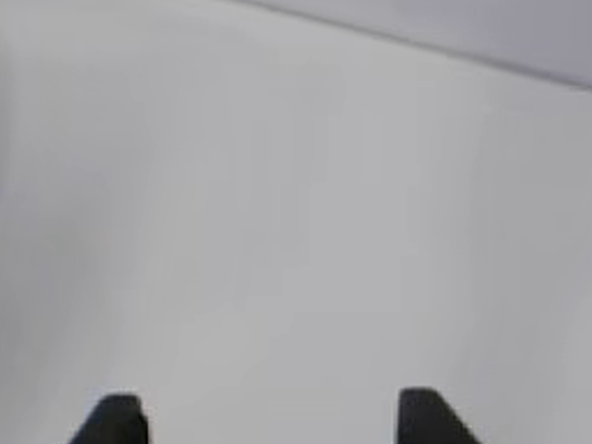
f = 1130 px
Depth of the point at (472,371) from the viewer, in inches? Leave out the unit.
23.1
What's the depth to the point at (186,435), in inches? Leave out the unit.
22.2
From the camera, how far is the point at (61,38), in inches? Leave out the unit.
26.4
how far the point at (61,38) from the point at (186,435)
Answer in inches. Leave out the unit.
10.0
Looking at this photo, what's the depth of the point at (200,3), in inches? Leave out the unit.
27.0
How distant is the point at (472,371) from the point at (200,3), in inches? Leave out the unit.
10.8
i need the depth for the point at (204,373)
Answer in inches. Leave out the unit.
22.8
